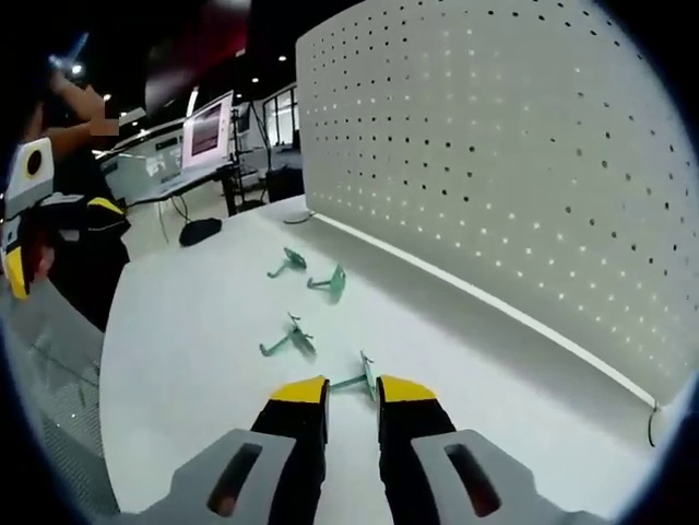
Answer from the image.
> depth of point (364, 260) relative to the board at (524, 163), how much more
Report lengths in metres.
approx. 0.162 m
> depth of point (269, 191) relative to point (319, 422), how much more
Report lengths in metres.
approx. 2.471 m
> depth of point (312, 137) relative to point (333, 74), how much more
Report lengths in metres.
approx. 0.099 m
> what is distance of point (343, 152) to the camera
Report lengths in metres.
approx. 0.308 m
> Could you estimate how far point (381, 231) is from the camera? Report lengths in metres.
approx. 0.317 m
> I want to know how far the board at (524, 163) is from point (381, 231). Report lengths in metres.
approx. 0.210 m
